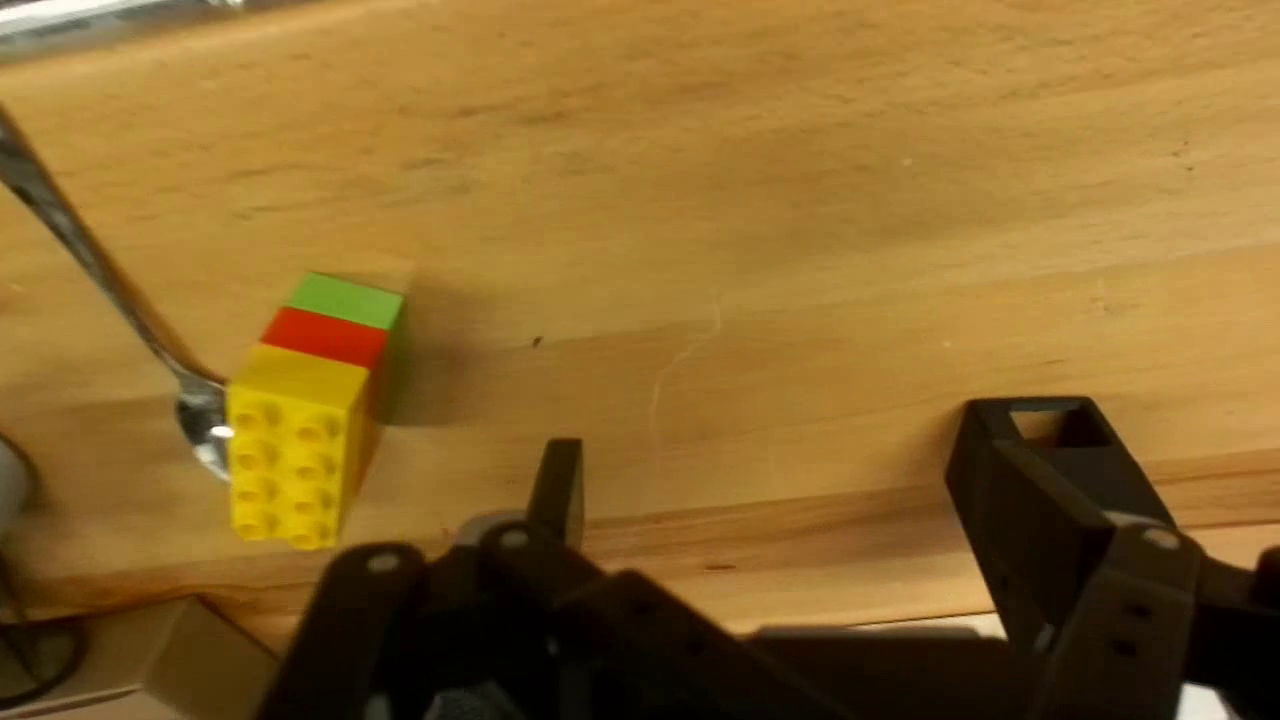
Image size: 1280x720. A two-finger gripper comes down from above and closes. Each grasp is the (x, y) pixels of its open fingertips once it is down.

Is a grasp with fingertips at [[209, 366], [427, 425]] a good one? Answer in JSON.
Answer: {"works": true}

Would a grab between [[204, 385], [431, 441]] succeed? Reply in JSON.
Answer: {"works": true}

